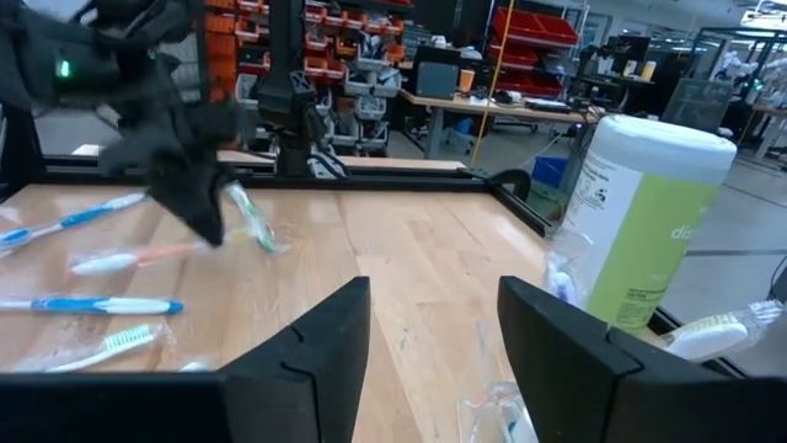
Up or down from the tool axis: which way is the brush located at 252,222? Down.
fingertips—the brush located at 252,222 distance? About 438 mm.
